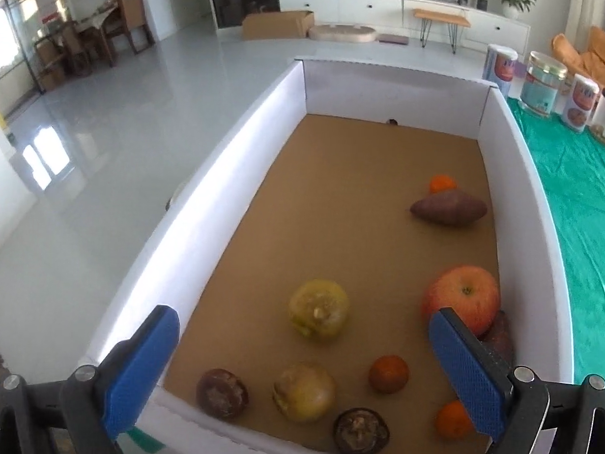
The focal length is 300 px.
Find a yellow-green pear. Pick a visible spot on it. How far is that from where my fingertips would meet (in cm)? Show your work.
Where the fingertips would meet: at (302, 301), depth ≈ 13.1 cm
Yellow-green pear: at (319, 310), depth ≈ 20.4 cm
Forward = object depth − fingertip depth = 20.4 − 13.1 = 7.3 cm
Right of the fingertips ≈ 1.2 cm
Down from the fingertips ≈ 2.6 cm
Straight-line distance = √(forward² + right² + down²) = √(7.3² + 1.2² + 2.6²) = 7.8 cm
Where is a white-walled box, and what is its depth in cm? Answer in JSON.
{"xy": [528, 171], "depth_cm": 21.3}
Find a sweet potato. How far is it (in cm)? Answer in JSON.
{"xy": [448, 209], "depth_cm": 27.1}
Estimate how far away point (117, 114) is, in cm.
189.4
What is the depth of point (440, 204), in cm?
27.5
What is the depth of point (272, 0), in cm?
246.3
